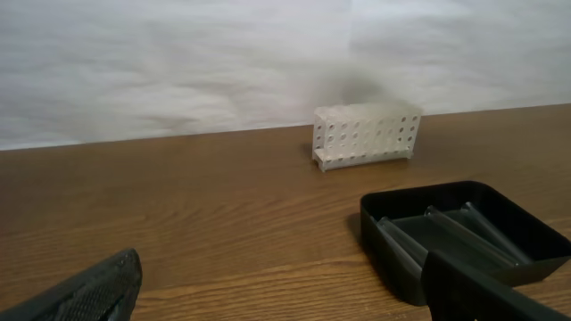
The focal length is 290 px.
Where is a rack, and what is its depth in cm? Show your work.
Position in the image: (366, 134)
Endpoints: (312, 140), (418, 129)
Size in the image = sqrt((418 - 312)^2 + (140 - 129)^2) = 107 px
Real size: about 18.6 cm
Distance from the camera = focal length * real size / size in the image = 290 * 18.6 / 107 = 50.4 cm
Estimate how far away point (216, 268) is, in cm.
31.3
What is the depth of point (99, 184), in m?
0.457
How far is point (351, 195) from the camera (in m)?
0.430
